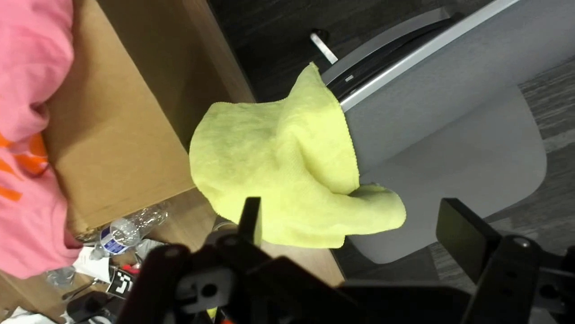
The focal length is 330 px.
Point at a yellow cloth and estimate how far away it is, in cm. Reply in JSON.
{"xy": [272, 152], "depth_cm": 24.7}
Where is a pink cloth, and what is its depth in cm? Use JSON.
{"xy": [38, 245], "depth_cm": 37.8}
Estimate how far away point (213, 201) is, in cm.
27.4
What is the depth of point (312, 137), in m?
0.24
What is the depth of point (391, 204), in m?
0.29
